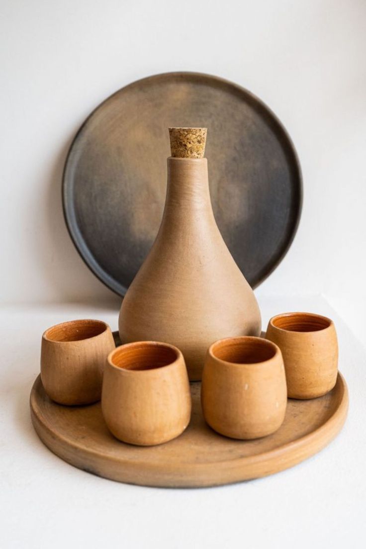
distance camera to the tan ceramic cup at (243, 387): 25.1in.
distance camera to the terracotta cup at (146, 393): 24.9in.
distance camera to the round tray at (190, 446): 25.7in.
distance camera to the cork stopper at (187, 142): 29.0in.
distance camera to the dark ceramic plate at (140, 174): 40.5in.
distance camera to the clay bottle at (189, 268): 29.0in.
